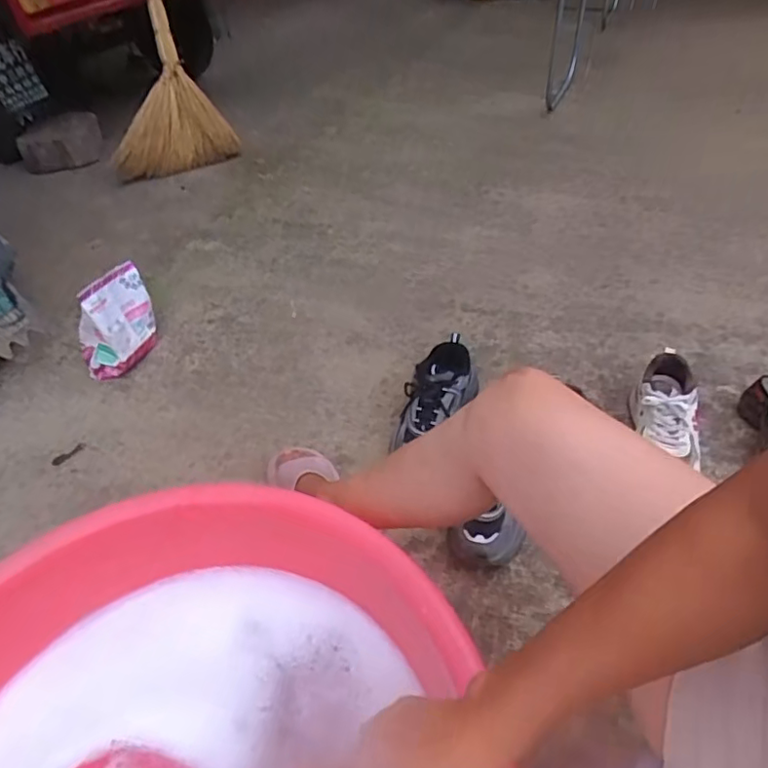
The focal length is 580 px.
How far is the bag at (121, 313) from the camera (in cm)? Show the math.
Edges: (118, 265), (118, 377)
Actual size ~ 24.7 cm
Apparent size = 377 - 265 = 112 px
Distance = focal length * actual size / apparent size = 580 * 24.7 / 112 = 127.9 cm
